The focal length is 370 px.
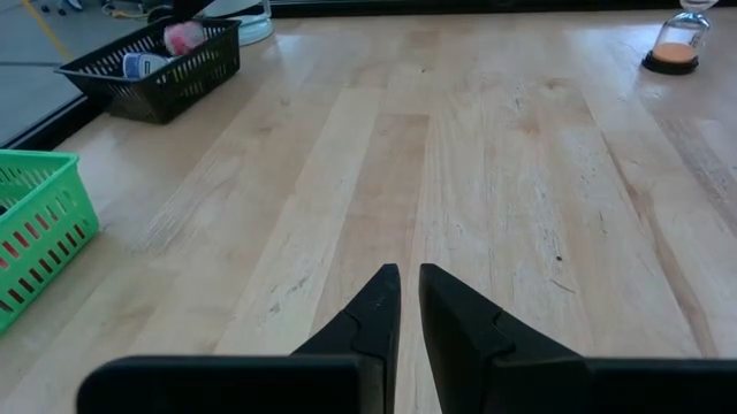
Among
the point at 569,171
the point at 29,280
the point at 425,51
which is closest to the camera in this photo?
the point at 29,280

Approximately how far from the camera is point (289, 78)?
41.7 cm

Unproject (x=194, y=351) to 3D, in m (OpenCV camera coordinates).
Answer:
(-0.092, 0.073, 0.192)

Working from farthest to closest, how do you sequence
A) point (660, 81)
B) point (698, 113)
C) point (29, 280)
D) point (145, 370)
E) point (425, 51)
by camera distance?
point (425, 51) > point (660, 81) > point (698, 113) > point (29, 280) > point (145, 370)

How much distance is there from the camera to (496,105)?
0.345 m

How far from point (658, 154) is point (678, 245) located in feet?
0.308

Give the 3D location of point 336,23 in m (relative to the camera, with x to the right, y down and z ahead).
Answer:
(-0.050, -0.271, 0.536)

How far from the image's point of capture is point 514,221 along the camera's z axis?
0.789 ft

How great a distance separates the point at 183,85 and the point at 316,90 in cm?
13.0

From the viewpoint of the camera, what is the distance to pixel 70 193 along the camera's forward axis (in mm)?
230

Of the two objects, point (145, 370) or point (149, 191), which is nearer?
point (145, 370)

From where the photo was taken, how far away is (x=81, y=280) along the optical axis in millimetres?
231

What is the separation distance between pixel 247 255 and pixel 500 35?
41.3 centimetres

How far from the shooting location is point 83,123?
0.374 meters

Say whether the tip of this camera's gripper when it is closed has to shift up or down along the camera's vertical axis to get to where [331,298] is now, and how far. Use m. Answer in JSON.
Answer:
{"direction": "down", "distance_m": 0.030}

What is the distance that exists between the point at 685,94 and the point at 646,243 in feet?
0.677

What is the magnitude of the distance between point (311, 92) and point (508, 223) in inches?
9.86

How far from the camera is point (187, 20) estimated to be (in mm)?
392

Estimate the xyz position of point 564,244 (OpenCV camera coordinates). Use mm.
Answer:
(116, 20, 223)

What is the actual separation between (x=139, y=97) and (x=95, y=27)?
370.0 cm

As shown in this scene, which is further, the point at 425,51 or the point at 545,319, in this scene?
the point at 425,51

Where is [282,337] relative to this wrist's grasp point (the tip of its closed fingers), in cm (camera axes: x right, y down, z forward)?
(-5.6, 4.7, 8.5)

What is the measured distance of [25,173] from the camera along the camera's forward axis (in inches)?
9.56

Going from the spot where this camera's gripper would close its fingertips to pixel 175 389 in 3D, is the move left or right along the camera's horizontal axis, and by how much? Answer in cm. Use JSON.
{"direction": "left", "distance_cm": 2.9}

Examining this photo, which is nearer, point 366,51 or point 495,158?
point 495,158

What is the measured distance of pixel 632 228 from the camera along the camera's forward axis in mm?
228

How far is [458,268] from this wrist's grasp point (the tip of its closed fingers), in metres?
0.116
